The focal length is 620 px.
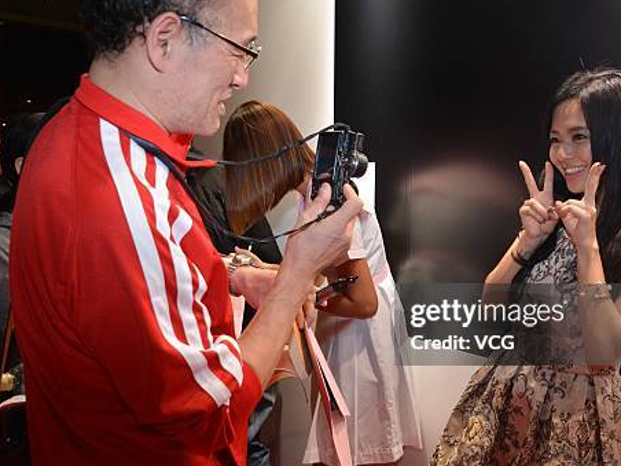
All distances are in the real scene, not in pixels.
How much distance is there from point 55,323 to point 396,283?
4.28 ft

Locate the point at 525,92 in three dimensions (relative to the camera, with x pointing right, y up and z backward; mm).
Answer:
(560, 365, -1593)

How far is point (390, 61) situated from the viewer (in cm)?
181

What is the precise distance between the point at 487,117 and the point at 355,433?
3.78 ft

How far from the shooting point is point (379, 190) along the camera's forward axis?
6.56 ft

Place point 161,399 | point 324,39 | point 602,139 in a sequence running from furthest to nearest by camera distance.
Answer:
point 324,39, point 602,139, point 161,399

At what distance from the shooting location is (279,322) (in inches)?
39.9

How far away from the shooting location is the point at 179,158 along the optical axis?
0.94m

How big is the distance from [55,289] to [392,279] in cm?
133

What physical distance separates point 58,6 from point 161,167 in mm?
2498

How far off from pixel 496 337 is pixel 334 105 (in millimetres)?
916

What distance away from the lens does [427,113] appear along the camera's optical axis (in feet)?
5.81

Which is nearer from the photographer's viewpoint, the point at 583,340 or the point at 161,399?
the point at 161,399

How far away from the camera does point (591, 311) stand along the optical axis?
1.44 meters

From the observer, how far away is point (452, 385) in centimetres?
187

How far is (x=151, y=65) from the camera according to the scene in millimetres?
918

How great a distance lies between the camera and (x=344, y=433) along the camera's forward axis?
1.65 metres

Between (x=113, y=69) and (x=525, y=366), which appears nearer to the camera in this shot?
(x=113, y=69)

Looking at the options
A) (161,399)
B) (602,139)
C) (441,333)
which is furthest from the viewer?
(441,333)

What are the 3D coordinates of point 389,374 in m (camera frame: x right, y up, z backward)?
(0.27, -0.48, -2.09)

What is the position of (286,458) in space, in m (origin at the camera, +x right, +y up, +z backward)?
(-0.10, -0.98, -2.69)

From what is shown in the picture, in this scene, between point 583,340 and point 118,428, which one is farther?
point 583,340

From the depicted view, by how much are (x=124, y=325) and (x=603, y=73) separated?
1.27 m
